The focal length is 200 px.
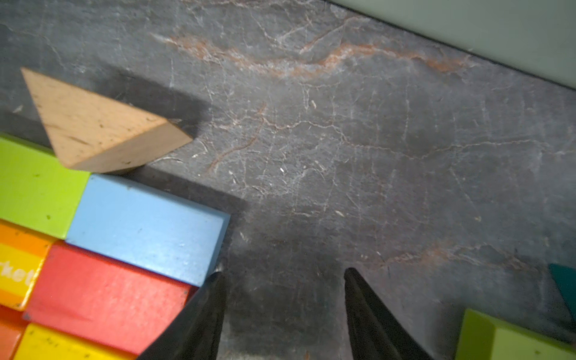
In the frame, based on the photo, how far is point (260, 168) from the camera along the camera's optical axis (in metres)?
0.104

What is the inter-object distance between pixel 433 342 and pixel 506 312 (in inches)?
1.65

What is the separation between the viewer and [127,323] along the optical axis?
83 mm

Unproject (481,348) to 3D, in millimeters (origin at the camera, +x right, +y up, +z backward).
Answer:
(91, -75, -93)

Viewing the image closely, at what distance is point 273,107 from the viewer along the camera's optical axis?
108mm

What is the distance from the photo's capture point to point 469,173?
0.111 m

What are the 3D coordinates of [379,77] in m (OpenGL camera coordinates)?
(0.054, 0.050, -0.112)

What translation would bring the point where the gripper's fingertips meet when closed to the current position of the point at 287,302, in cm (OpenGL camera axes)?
(0.2, -0.9, -0.5)

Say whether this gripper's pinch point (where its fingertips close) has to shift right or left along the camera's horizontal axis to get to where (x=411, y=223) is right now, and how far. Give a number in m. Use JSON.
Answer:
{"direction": "right", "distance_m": 0.067}

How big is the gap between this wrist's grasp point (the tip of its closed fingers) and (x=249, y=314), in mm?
22

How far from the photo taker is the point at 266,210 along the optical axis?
0.103 metres

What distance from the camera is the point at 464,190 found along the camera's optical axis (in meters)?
0.110

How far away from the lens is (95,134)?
0.247 ft

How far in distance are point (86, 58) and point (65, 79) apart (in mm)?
14

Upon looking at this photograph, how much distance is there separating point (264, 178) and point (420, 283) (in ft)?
0.313

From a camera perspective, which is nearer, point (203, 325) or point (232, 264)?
point (203, 325)

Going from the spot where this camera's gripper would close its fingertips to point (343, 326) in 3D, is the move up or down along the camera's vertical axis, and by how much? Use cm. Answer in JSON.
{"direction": "down", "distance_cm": 2.0}

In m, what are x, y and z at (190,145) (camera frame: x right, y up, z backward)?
(-0.047, 0.014, -0.103)

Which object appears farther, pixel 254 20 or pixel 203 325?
pixel 254 20

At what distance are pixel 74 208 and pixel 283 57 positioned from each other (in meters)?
0.118

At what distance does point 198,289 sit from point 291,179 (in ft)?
0.203

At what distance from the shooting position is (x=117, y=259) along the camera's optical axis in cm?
8.6

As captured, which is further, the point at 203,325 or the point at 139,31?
the point at 139,31

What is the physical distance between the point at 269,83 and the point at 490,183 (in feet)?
0.433

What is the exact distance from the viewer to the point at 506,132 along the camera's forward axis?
0.114 m
